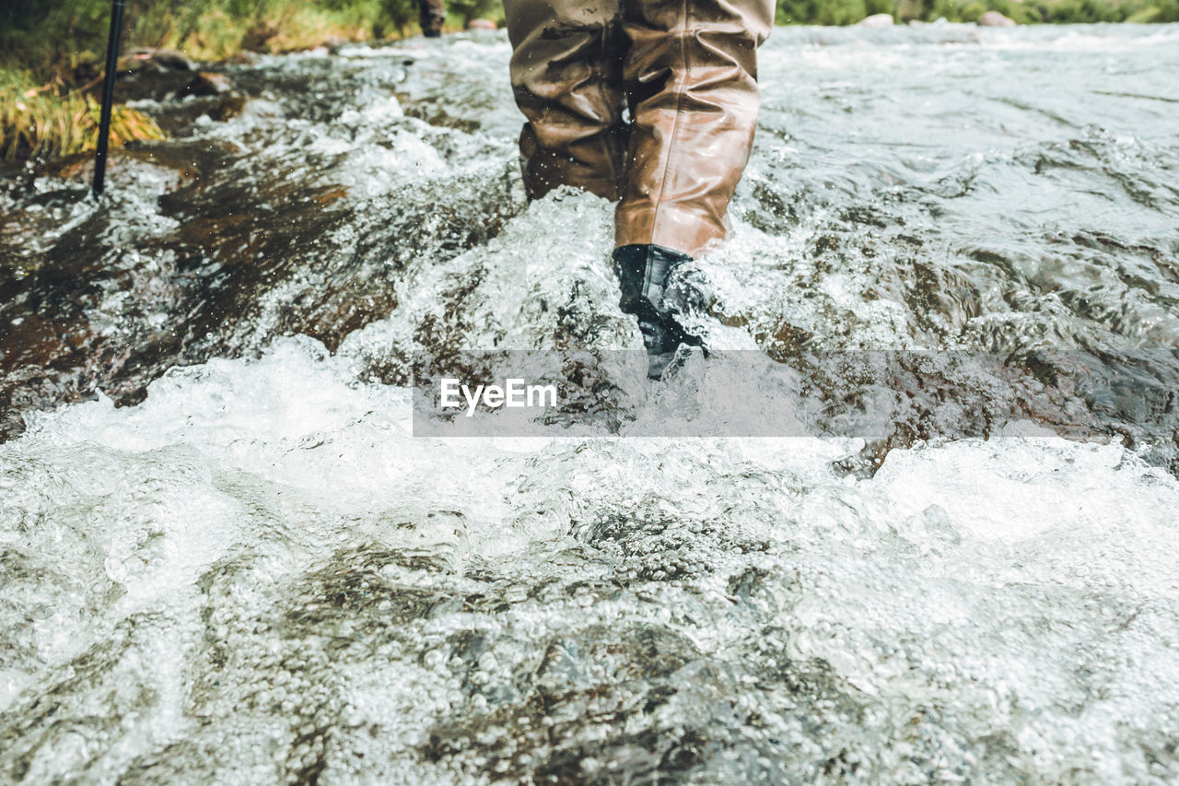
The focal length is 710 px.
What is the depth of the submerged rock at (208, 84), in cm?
439.1
